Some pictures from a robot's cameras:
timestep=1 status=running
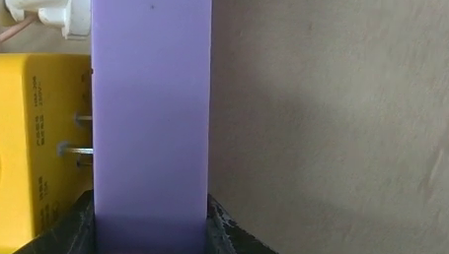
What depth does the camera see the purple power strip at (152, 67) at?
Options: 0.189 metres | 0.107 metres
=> 0.107 metres
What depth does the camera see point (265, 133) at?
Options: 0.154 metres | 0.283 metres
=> 0.154 metres
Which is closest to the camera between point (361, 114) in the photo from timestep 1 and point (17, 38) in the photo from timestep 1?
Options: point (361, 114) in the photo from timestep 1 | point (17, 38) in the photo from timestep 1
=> point (361, 114) in the photo from timestep 1
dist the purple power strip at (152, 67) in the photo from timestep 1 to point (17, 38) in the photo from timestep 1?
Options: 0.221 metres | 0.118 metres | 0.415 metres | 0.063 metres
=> 0.118 metres
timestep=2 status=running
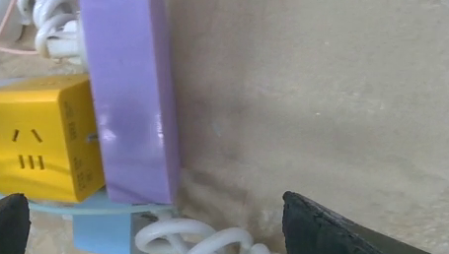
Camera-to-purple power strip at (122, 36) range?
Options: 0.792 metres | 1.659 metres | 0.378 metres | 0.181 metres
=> 0.181 metres
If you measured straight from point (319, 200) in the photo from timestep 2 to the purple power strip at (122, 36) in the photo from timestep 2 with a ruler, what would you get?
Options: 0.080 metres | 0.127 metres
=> 0.127 metres
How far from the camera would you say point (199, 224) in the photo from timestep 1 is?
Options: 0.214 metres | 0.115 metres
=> 0.115 metres
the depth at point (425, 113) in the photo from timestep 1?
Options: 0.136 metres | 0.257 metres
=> 0.136 metres
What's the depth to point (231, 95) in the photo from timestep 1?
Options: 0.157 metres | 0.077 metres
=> 0.157 metres
